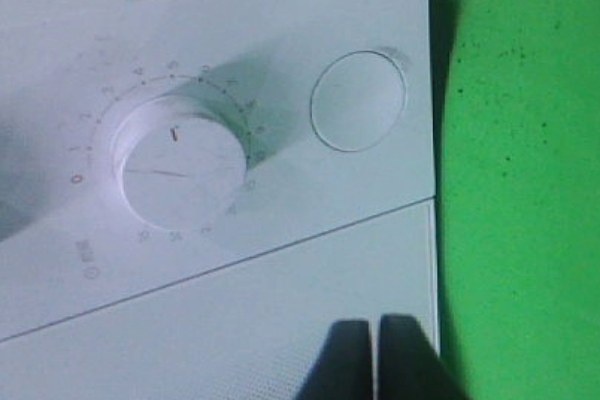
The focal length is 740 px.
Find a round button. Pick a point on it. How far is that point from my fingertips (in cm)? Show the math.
Where the fingertips would meet: at (358, 372), depth ≈ 12.0 cm
Round button: at (357, 99), depth ≈ 24.5 cm
Ahead = object depth - fingertip depth = 24.5 - 12.0 = 12.5 cm
Right of the fingertips ≈ 0.0 cm
Down from the fingertips ≈ -5.7 cm
Distance = sqrt(ahead^2 + right^2 + down^2) = sqrt(12.5^2 + 0.0^2 + (-5.7)^2) = 13.7 cm
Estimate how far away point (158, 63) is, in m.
0.213
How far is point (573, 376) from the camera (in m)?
0.244
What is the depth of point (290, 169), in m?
0.245
